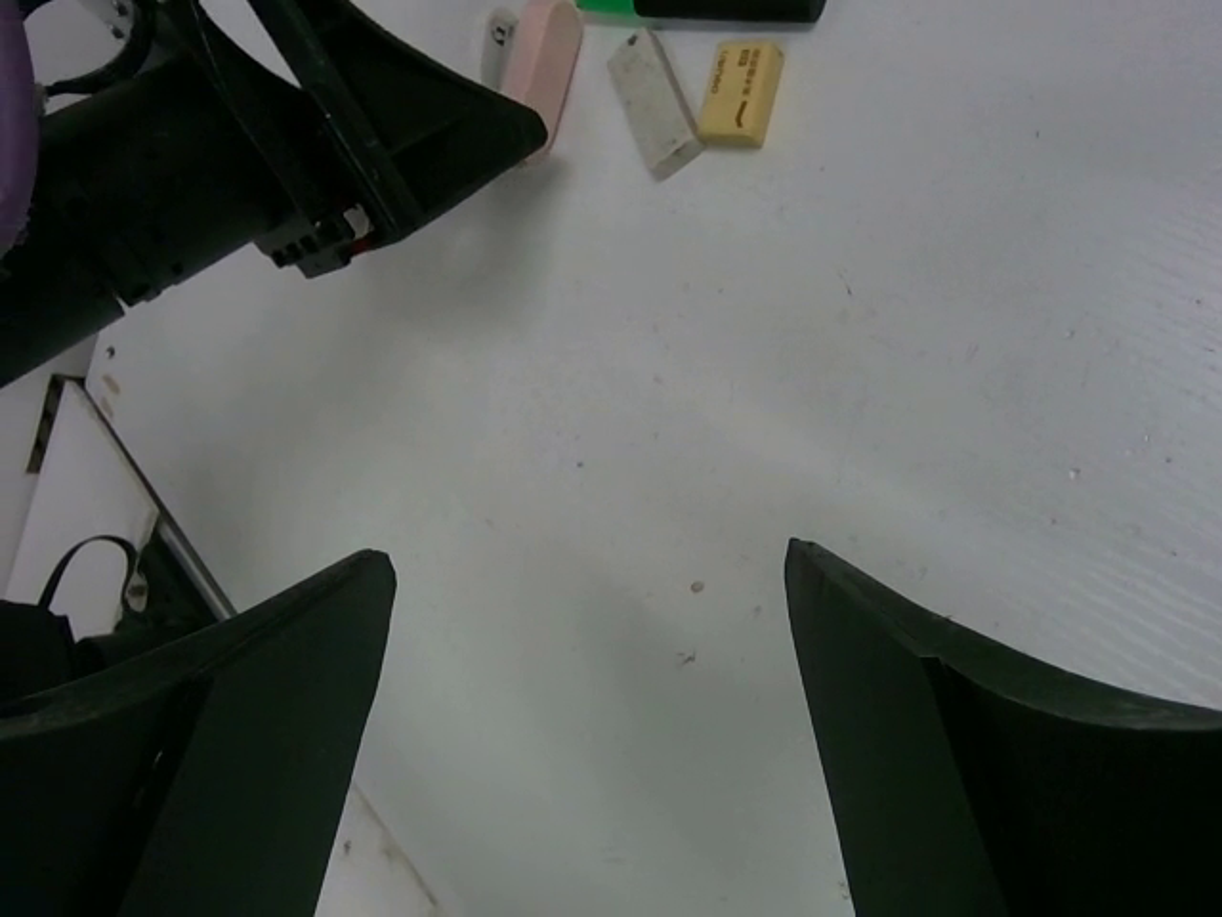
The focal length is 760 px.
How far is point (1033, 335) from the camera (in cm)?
21.5
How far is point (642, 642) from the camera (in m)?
0.289
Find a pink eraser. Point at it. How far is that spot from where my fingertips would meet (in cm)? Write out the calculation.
Where the fingertips would meet: pixel (588, 561), depth ≈ 14.9 cm
Pink eraser: pixel (541, 65), depth ≈ 30.5 cm
Forward = object depth - fingertip depth = 30.5 - 14.9 = 15.6 cm
Right of the fingertips ≈ -2.5 cm
Down from the fingertips ≈ -18.1 cm
Distance = √(forward² + right² + down²) = √(15.6² + (-2.5)² + (-18.1)²) = 24.0 cm
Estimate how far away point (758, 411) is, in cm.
26.4
